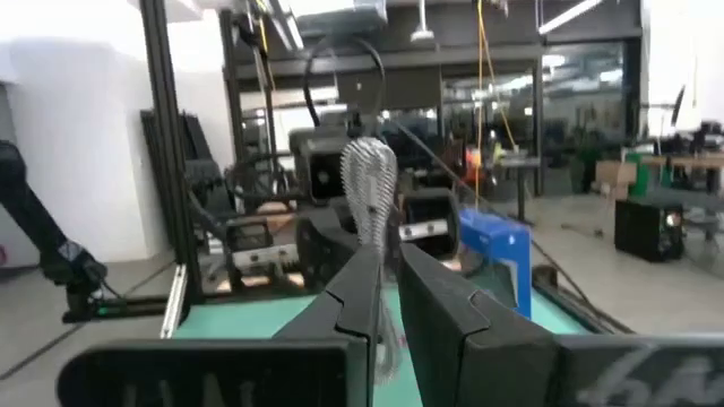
Q1. From the camera, how far is the surface at (529, 69)?
A1. 4.70 m

Q2. What distance separates the surface at (673, 102) from the camera?
A2. 3.27 m

Q3. is the camera less than 2 m away from the surface at (705, 27)
A3. nope

